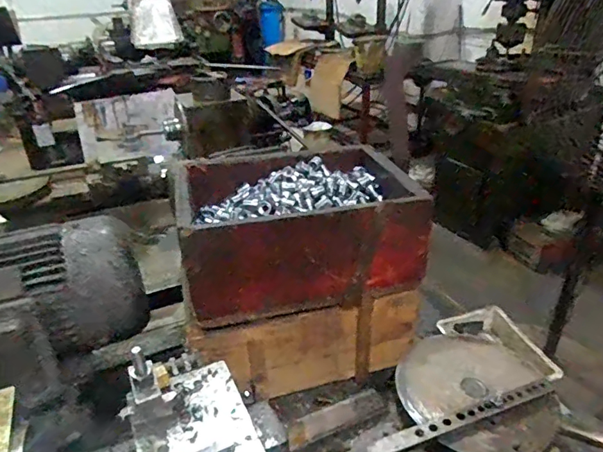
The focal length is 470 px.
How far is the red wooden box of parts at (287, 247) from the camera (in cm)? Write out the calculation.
Edge pixels: (178, 239), (432, 216)
Physical span ≈ 39.9 cm
Span in the image = √((432 − 178)² + (239 − 216)²) = 255 px
Distance = focal length × physical span / span in the image = 470 × 39.9 / 255 = 73.5 cm
